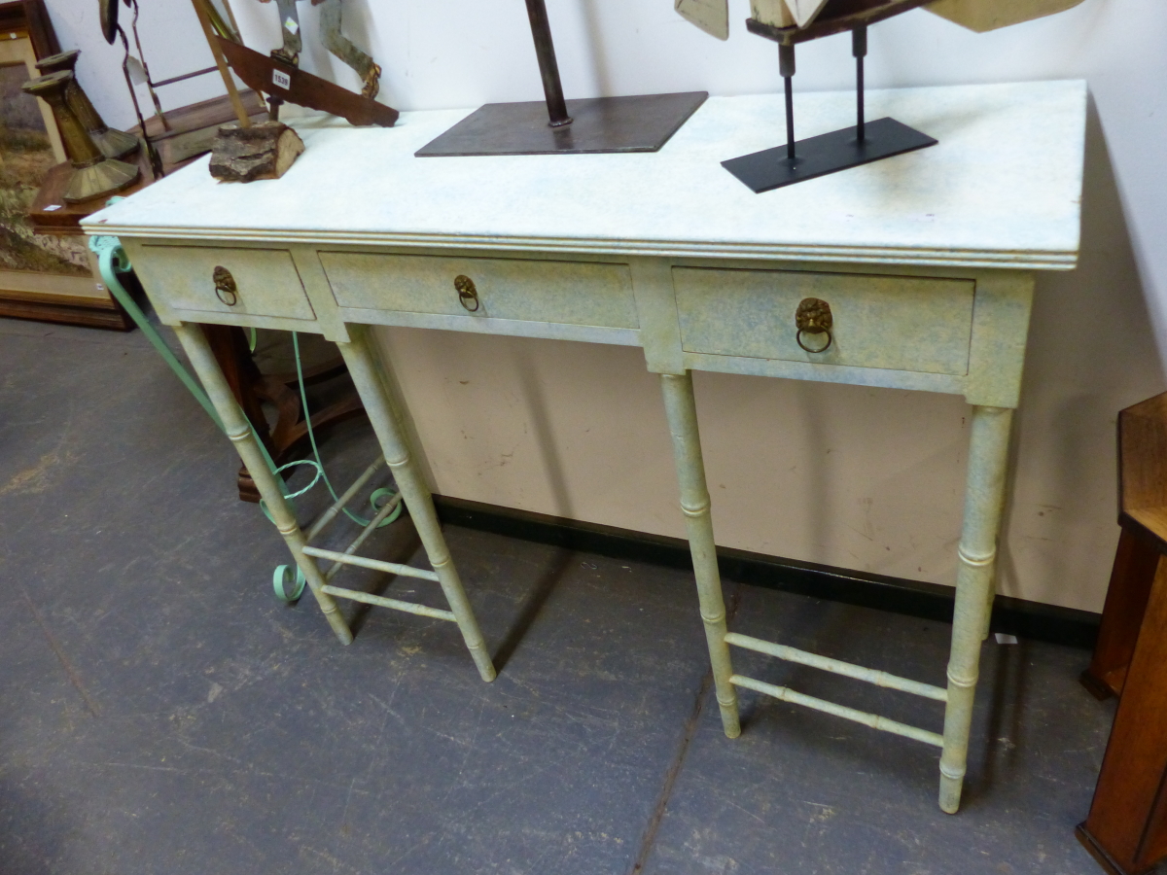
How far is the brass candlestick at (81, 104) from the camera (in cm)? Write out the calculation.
Edge pixels: (54, 54), (123, 156)
Physical span ≈ 34.0 cm
Span in pixels = √((123 − 54)² + (156 − 54)²) = 123 px
Focal length ≈ 850 px
Depth = focal length × physical span ÷ span in pixels = 850 × 34.0 ÷ 123 = 235.0 cm
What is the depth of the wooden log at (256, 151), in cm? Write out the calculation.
Edge pixels: (211, 156), (305, 148)
Physical span ≈ 15.6 cm
Span in pixels = √((305 − 211)² + (156 − 148)²) = 94 px
Depth = focal length × physical span ÷ span in pixels = 850 × 15.6 ÷ 94 = 141.1 cm
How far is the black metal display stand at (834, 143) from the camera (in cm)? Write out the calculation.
Edge pixels: (723, 166), (935, 141)
Physical span ≈ 26.4 cm
Span in pixels = √((935 − 723)² + (166 − 141)²) = 213 px
Depth = focal length × physical span ÷ span in pixels = 850 × 26.4 ÷ 213 = 105.4 cm
